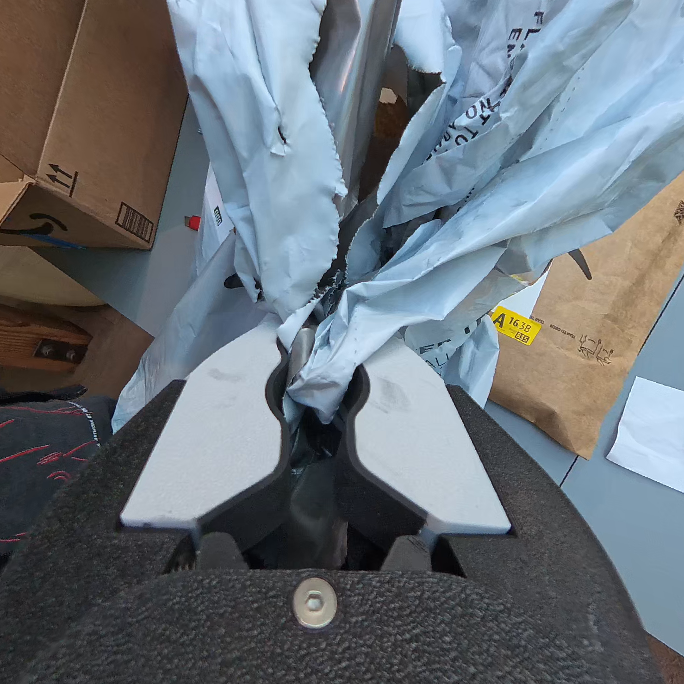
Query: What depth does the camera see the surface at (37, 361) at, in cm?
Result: Somewhere near 141.3 centimetres.
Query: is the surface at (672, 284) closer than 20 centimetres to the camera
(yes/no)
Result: no
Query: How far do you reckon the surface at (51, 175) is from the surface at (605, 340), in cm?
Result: Just about 70.6 centimetres.
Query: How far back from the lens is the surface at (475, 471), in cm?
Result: Maybe 7.5 centimetres.
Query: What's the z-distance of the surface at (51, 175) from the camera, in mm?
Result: It's roughly 473 millimetres from the lens.
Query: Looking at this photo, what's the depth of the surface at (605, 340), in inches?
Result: The camera is 16.4 inches from the surface at (605, 340).
